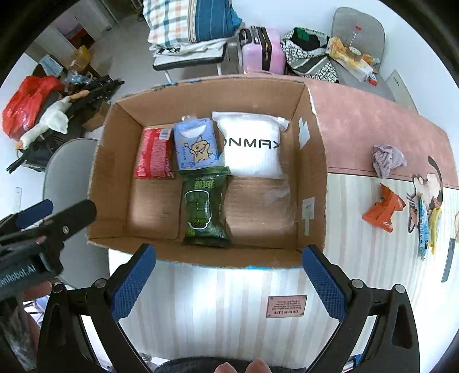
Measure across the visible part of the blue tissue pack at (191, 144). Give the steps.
Physical size ≈ 6.7 cm
Endpoints: (175, 147), (216, 141)
Size in pixels = sqrt((216 - 175)^2 + (147 - 141)^2) = 41 px
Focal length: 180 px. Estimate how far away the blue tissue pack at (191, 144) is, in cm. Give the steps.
Depth = focal length * physical size / size in pixels = 180 * 6.7 / 41 = 29.4 cm
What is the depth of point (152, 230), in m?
0.29
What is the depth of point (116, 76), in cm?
128.6
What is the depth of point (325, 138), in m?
0.29
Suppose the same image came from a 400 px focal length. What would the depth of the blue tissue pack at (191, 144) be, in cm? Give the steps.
Depth = focal length * physical size / size in pixels = 400 * 6.7 / 41 = 65.4 cm
